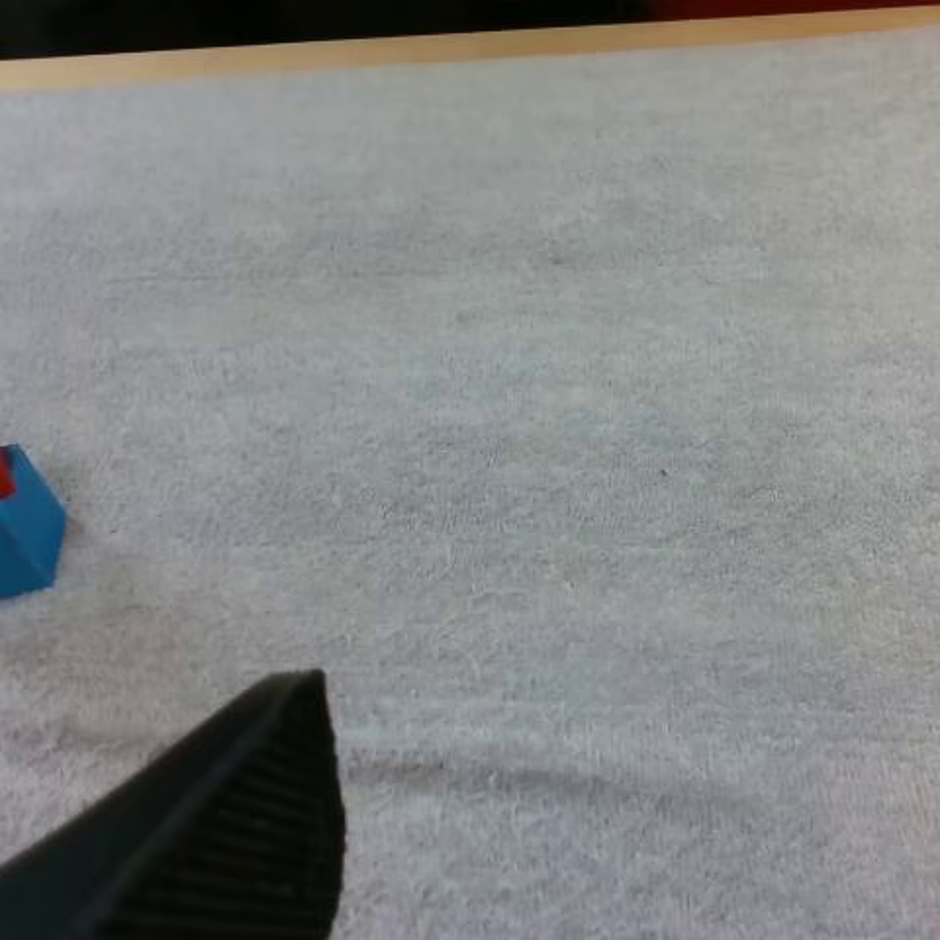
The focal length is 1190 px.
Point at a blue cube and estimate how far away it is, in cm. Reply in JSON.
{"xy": [32, 517], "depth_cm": 45.8}
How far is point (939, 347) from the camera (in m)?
0.487
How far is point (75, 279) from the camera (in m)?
0.607
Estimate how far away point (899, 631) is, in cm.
39.5
